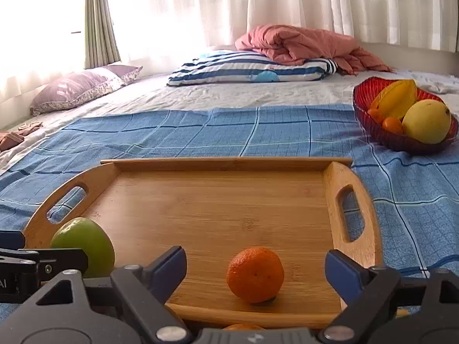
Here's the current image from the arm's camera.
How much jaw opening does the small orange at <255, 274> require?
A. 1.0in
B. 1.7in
B. 1.7in
